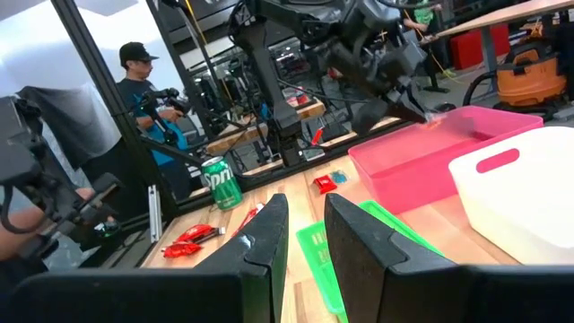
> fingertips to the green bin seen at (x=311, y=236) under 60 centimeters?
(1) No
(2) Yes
(2)
